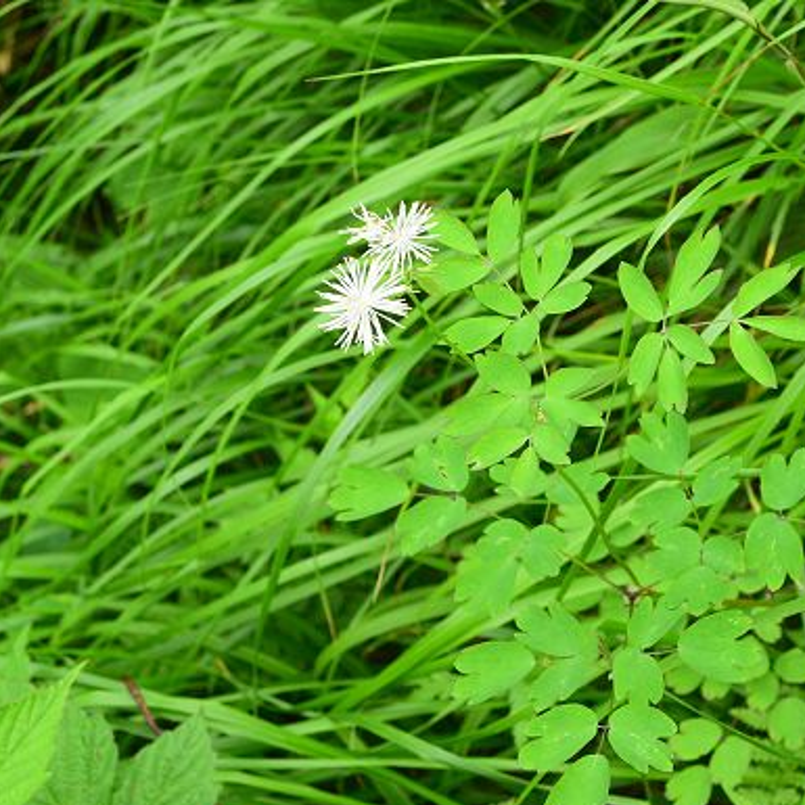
distance camera the white flower at x=362, y=302
Use a full sentence.
=> The distance from the camera to the white flower at x=362, y=302 comes out to 0.354 metres.
The white flower cluster at x=377, y=274 — depth? Use a full sentence.
=> The distance between the lens and the white flower cluster at x=377, y=274 is 0.356 metres.
What's the camera's distance to the green leaflet at x=578, y=797? Tell me briefly.
=> The green leaflet at x=578, y=797 sits 0.348 metres from the camera.
Which one's further back, the point at x=778, y=714 or the point at x=711, y=645? Use a full sentence.
=> In this photo, of the point at x=778, y=714 and the point at x=711, y=645, the more distant one is the point at x=778, y=714.
Guess how far the point at x=511, y=440 is from the lens. Use a full sentence.
=> The point at x=511, y=440 has a depth from the camera of 0.355 metres.
Work out how far the point at x=517, y=559 is from the camera's viewpoint. Use a full sentence.
=> From the viewpoint of this photo, the point at x=517, y=559 is 0.365 metres away.
